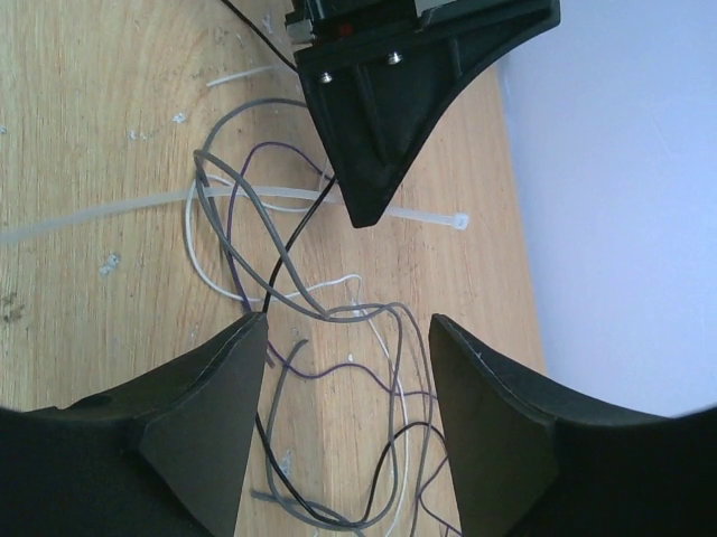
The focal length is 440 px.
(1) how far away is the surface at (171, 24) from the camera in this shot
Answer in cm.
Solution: 23.0 centimetres
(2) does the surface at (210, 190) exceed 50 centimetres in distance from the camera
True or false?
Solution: false
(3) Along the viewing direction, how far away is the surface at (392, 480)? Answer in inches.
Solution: 12.5 inches
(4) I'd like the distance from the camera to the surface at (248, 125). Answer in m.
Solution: 0.262 metres
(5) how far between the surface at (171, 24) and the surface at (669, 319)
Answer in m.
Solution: 0.668 metres
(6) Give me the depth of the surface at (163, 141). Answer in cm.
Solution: 21.5 centimetres
